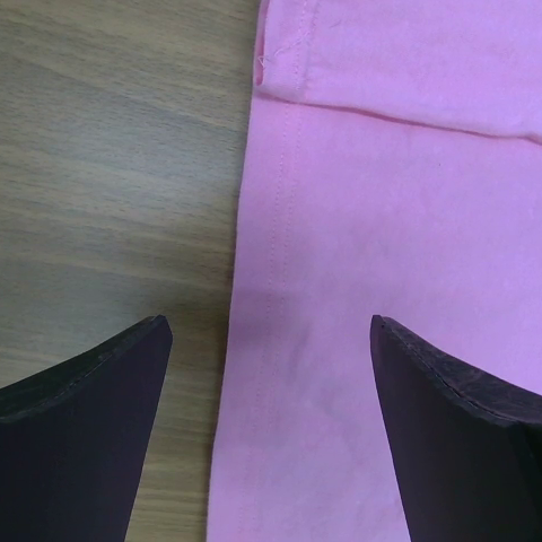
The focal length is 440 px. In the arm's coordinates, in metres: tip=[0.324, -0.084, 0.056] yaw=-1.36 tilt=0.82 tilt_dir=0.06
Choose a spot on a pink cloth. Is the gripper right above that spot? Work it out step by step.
Pink cloth: at (445, 174)
Spot straight below the gripper: (258, 306)
Offset right in the image: about 0.084 m
Offset up in the image: about 0.058 m
Image right, in the arm's axes = (cos(yaw), sin(yaw)) = (cos(-1.36), sin(-1.36)) = (0.209, -0.978)
Image up, in the arm's axes = (-sin(yaw), cos(yaw)) = (0.978, 0.209)
Move = offset right * image right + offset up * image up = 0.084 * (0.209, -0.978) + 0.058 * (0.978, 0.209) = (0.074, -0.070) m
Target = tip + move = (0.324, -0.084) + (0.074, -0.070) = (0.398, -0.154) m
Length of the move = sqrt(0.074^2 + (-0.070)^2) = 0.102 m
Lined up (within 0.02 m)? 0.102 >= 0.02, so no
